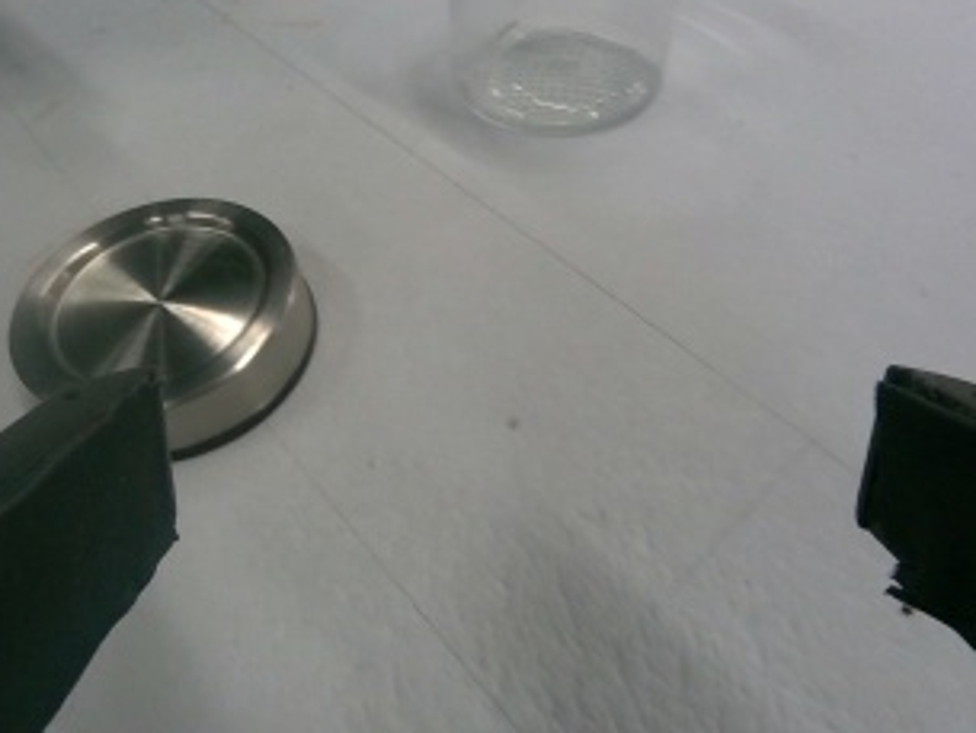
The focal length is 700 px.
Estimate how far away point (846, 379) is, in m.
0.172
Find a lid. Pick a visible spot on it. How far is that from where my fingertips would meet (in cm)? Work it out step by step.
Where the fingertips would meet: at (505, 388), depth ≈ 11.2 cm
Lid: at (164, 315), depth ≈ 17.1 cm
Ahead = object depth − fingertip depth = 17.1 − 11.2 = 5.9 cm
Right of the fingertips ≈ -7.9 cm
Down from the fingertips ≈ -1.5 cm
Straight-line distance = √(ahead² + right² + down²) = √(5.9² + (-7.9)² + (-1.5)²) = 10.0 cm
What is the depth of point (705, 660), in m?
0.135
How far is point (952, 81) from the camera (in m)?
0.241
